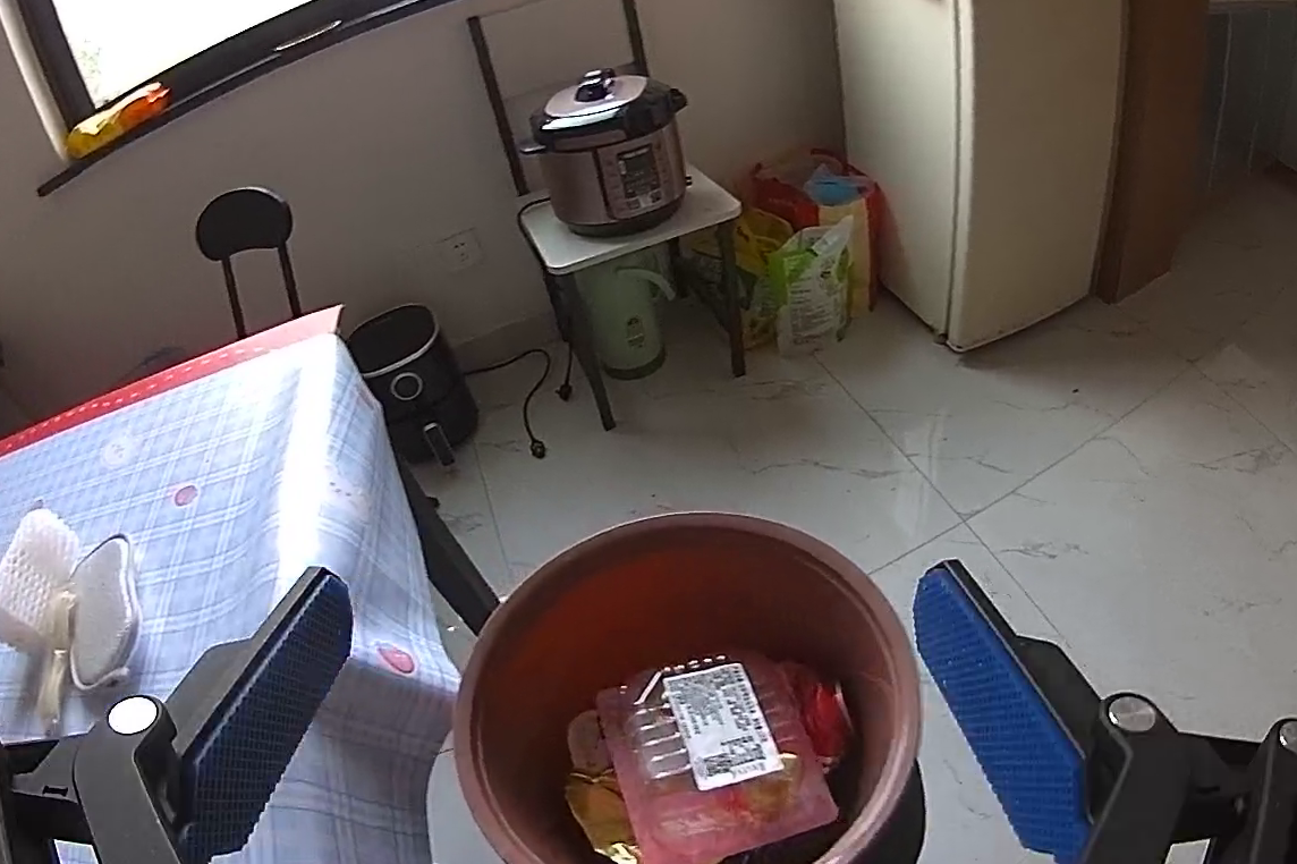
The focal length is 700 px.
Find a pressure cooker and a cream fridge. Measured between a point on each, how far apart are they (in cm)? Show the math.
Pressure cooker: pixel (602, 138), depth ≈ 114.8 cm
Cream fridge: pixel (980, 77), depth ≈ 104.3 cm
Offset across the image ≈ 67.7 cm
Depth offset = 114.8 - 104.3 = 10.5 cm
Distance = √(offset across the image² + depth offset²) = √(67.7² + 10.5²) = 68.5 cm
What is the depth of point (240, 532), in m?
0.457
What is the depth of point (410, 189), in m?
1.474
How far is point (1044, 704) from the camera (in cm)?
7.0
